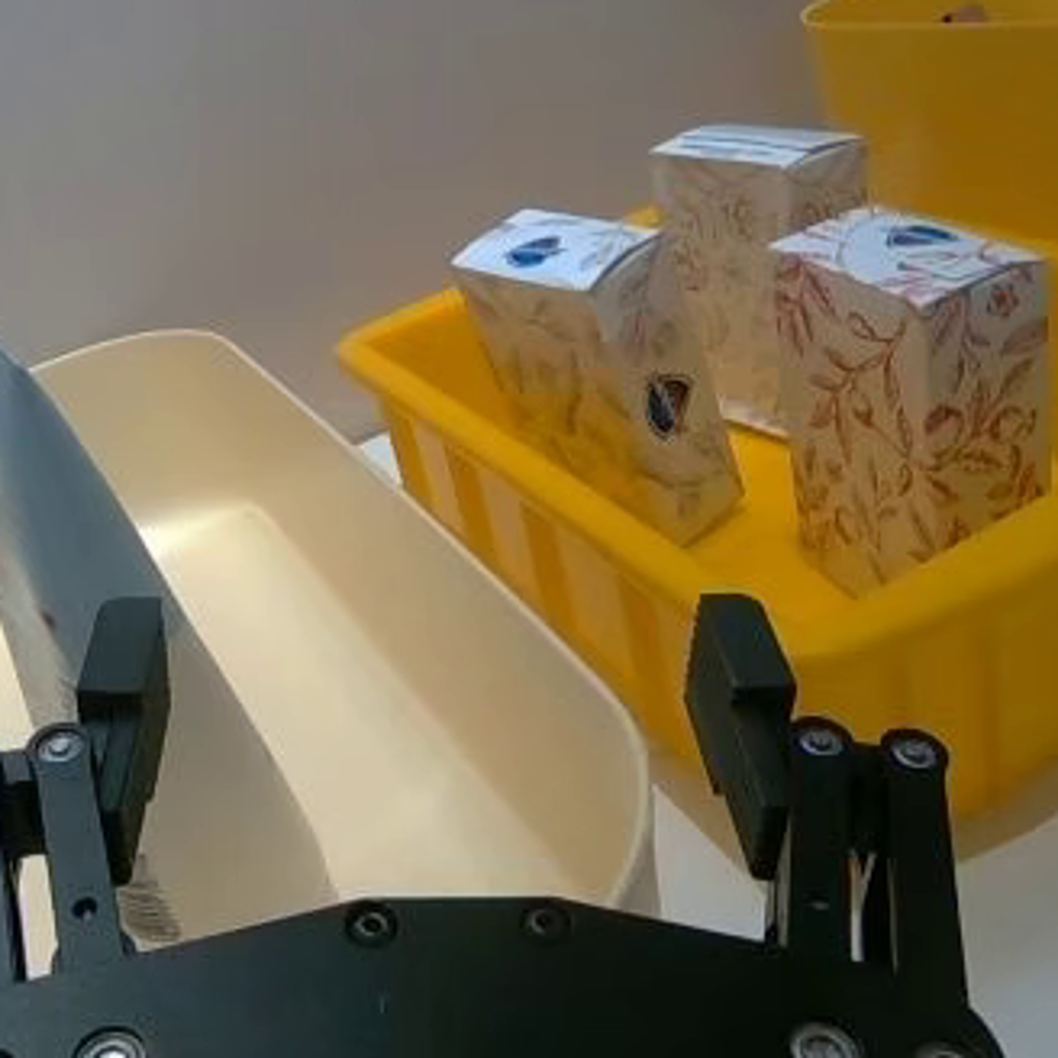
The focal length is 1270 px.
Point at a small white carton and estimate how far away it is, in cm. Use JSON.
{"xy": [595, 353], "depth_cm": 35.5}
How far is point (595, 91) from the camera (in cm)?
52.7
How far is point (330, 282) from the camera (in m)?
0.51
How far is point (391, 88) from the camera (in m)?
0.49
